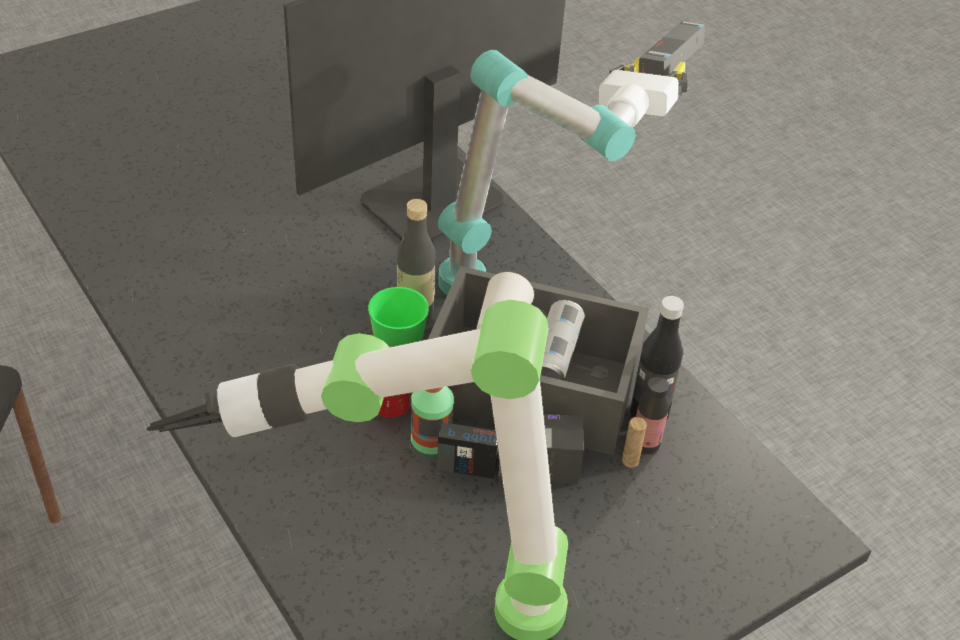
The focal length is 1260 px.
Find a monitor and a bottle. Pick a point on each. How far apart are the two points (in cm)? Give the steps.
Monitor: pixel (402, 88), depth ~ 203.9 cm
Bottle: pixel (430, 417), depth ~ 179.2 cm
Offset in the image plane ~ 51.7 cm
Depth offset = 203.9 - 179.2 = 24.7 cm
Distance = sqrt(offset in the image plane**2 + depth offset**2) = sqrt(51.7**2 + 24.7**2) = 57.3 cm
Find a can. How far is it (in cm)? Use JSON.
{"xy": [561, 338], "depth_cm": 186.1}
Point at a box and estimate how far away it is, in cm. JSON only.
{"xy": [672, 49], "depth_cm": 209.9}
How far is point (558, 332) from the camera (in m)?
1.867
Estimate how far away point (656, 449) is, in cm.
186.9
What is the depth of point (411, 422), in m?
1.836
